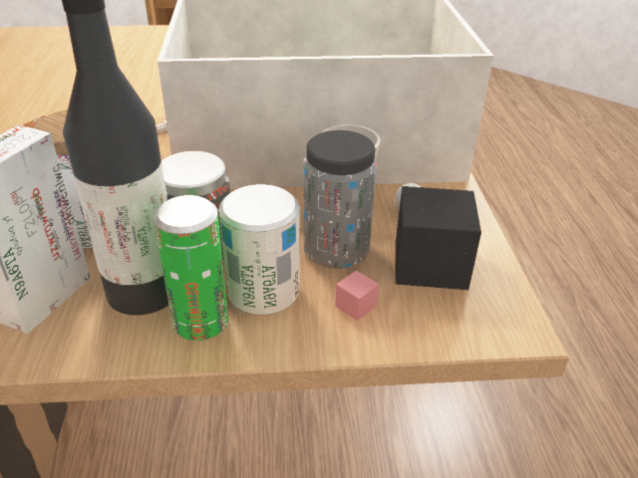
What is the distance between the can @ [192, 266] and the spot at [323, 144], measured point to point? About 7.3 inches
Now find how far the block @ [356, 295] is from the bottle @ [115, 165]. About 9.8 inches
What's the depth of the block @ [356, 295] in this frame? About 23.1 inches
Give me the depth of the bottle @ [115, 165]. About 19.6 inches
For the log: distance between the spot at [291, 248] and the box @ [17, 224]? About 9.5 inches
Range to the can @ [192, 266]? About 20.3 inches
